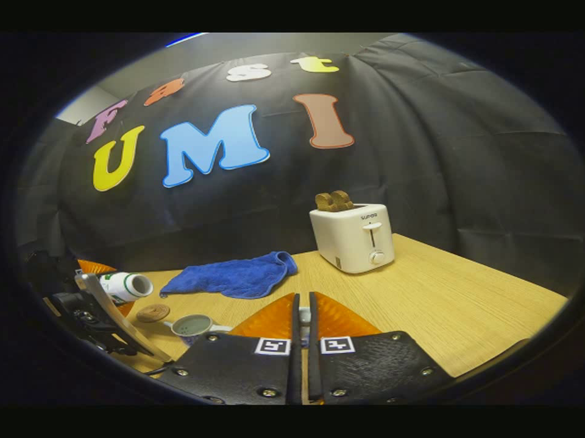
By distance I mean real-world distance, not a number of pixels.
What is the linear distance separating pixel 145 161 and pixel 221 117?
34.0 cm

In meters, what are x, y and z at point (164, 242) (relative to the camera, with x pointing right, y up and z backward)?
(-0.479, -0.088, -0.639)

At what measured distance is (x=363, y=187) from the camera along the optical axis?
23.60 inches

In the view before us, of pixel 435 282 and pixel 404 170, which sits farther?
pixel 404 170

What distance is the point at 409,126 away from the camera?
0.470 m

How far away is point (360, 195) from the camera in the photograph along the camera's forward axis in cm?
60.4

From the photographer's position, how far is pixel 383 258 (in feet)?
1.150

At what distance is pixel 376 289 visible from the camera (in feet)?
0.957

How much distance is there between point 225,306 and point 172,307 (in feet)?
0.484

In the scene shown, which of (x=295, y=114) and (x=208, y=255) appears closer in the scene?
(x=295, y=114)

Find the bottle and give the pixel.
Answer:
(128,286)

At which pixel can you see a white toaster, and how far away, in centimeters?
[354,236], 34.3 centimeters

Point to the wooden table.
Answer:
(448,316)

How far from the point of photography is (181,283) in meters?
0.470

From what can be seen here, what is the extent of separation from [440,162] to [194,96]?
0.856 metres

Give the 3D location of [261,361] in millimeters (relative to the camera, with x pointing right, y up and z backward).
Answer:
(-11, -59, -55)

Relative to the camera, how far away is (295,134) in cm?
56.3

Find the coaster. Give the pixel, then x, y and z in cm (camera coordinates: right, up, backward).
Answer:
(153, 312), at (-31.8, -23.4, -32.3)

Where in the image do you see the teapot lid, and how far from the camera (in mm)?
(303, 316), 103 mm

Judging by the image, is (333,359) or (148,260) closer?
(333,359)

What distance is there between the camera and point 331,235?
0.403 meters

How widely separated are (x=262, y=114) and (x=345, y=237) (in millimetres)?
497
